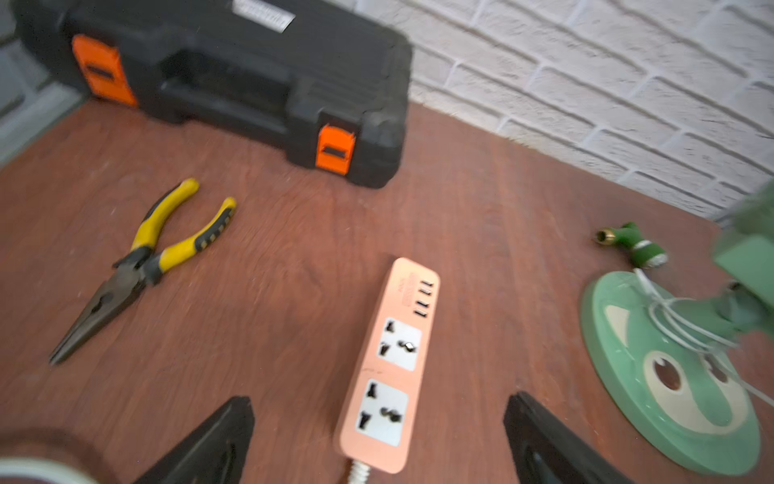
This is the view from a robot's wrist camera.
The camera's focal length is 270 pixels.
Taking x as the pixel column, increasing rightward, which object would argmin over x return: the mint-green desk fan or the power strip?
the power strip
Put a dot at the midpoint of the mint-green desk fan and the power strip: is the power strip to the dot's right or left?
left
If the power strip and the mint-green desk fan were towed in a line straight toward the camera, would the power strip be in front?
yes
